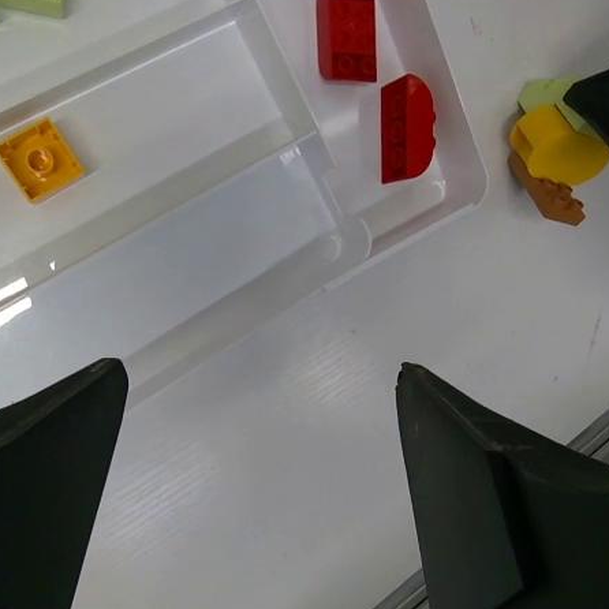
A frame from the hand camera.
Cropping away the lower part of the picture bit by bit, which of the lime brick at (542,90) or the brown brick at (549,197) is the last to remain?
(A) the brown brick
(B) the lime brick

B

To centre the brown brick at (549,197) in the photo, should the camera be panned right or left?
(A) left
(B) right

B

